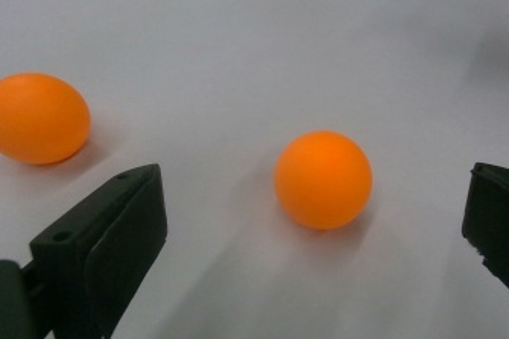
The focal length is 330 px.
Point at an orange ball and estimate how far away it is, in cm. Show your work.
Pixel: (322, 167)
Endpoints: (323, 131), (323, 228)
Size in pixels = 228 - 131 = 97 px
True size ≈ 3.8 cm
Depth = focal length × true size / size in pixels = 330 × 3.8 / 97 = 12.9 cm
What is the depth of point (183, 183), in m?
0.155
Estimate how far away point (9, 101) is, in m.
0.131
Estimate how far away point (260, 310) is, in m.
0.120
